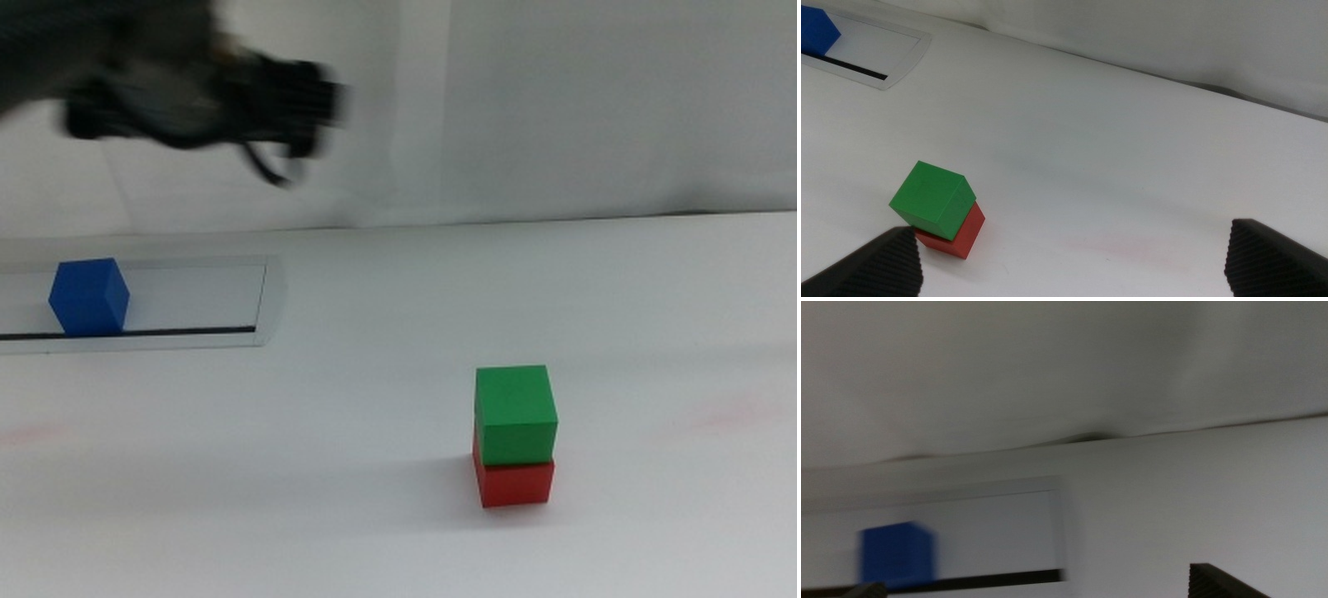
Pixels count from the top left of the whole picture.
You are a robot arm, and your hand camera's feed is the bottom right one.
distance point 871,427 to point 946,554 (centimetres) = 14.6
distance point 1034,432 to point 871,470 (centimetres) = 20.4
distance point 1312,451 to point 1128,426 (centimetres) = 17.8
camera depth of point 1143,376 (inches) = 12.1
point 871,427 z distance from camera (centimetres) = 35.2
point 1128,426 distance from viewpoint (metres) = 0.381
